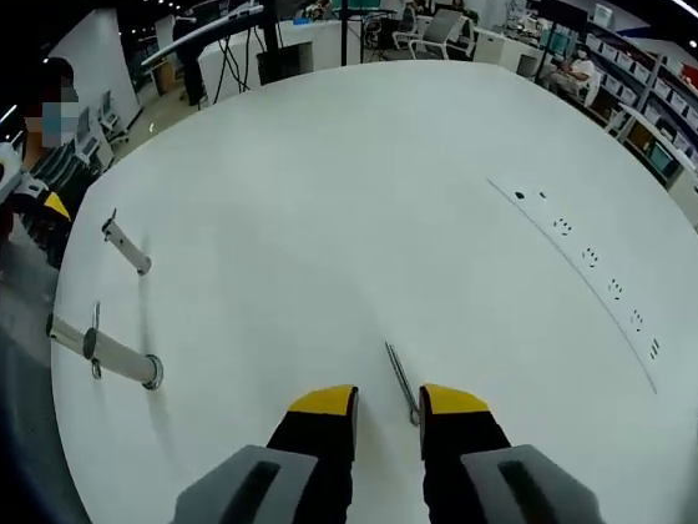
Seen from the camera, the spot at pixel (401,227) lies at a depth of 7.6 inches.
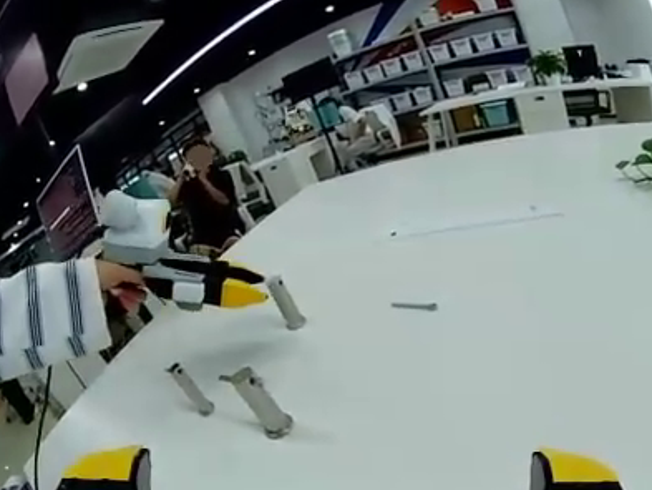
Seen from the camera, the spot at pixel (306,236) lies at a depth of 28.0 inches.
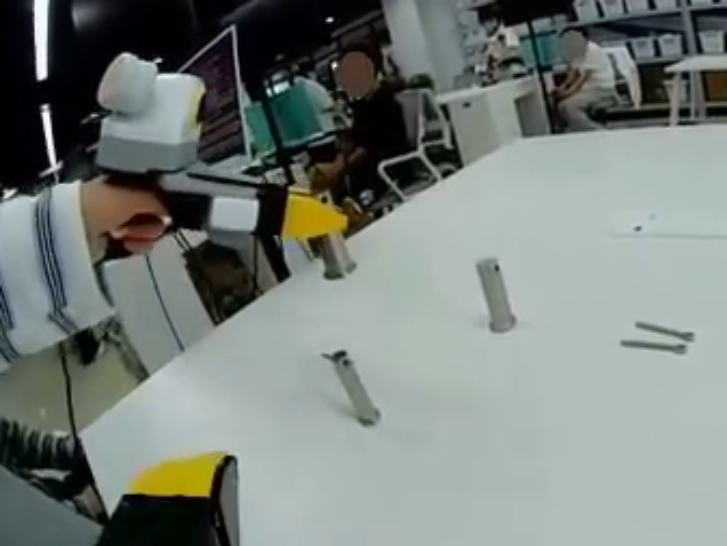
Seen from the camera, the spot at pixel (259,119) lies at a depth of 78.1 inches.
